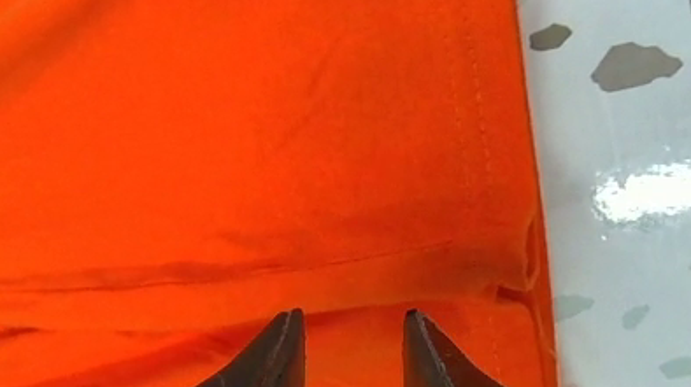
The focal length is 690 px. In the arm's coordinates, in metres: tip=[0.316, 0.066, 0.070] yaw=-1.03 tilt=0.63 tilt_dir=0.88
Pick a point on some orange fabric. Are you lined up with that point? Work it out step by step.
Orange fabric: pixel (69, 172)
Where the gripper would land if lowered vertically: (395, 259)
Error right in the image ≈ -0.106 m
Error up in the image ≈ 0.020 m
Image right, in the arm's axes = (cos(yaw), sin(yaw)) = (cos(-1.03), sin(-1.03)) = (0.515, -0.857)
Image up, in the arm's axes = (-sin(yaw), cos(yaw)) = (0.857, 0.515)
Move = error right × image right + error up × image up = -0.106 × (0.515, -0.857) + 0.020 × (0.857, 0.515) = (-0.037, 0.101) m
New position = tip + move = (0.316, 0.066) + (-0.037, 0.101) = (0.279, 0.167) m
Length of the move = √((-0.037)² + 0.101²) = 0.108 m
Lined up (within 0.02 m)? 0.108 ≥ 0.02, so no
